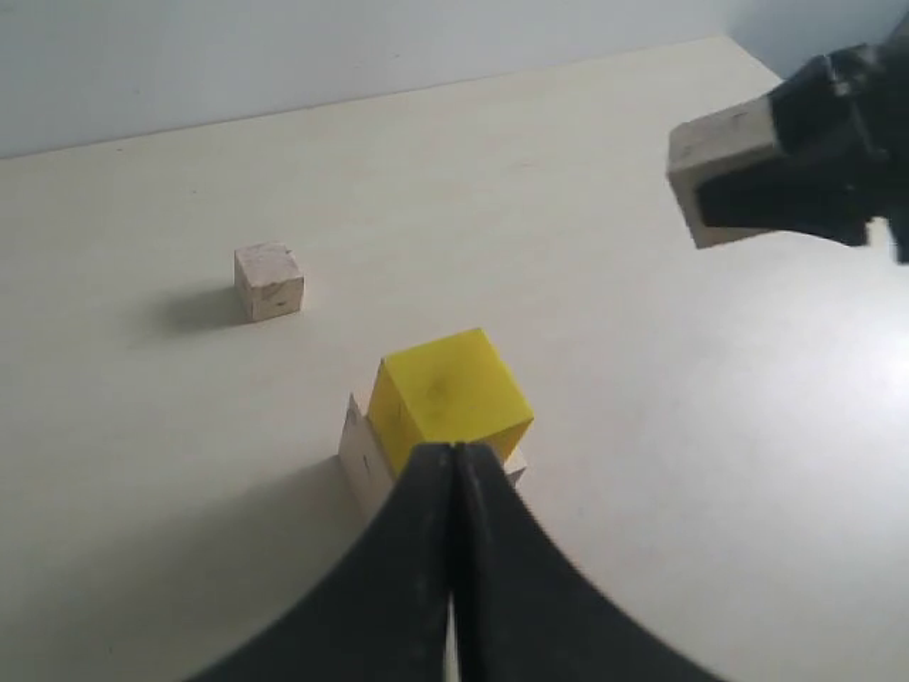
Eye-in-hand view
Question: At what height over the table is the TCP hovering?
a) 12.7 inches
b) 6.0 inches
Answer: a

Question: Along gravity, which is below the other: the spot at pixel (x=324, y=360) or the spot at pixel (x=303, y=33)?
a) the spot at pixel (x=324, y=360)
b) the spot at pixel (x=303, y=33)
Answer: a

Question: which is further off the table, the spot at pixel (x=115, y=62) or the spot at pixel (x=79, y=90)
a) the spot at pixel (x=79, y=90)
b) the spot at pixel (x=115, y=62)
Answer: b

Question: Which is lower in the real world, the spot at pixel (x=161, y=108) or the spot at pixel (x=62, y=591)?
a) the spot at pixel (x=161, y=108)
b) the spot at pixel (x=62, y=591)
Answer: b

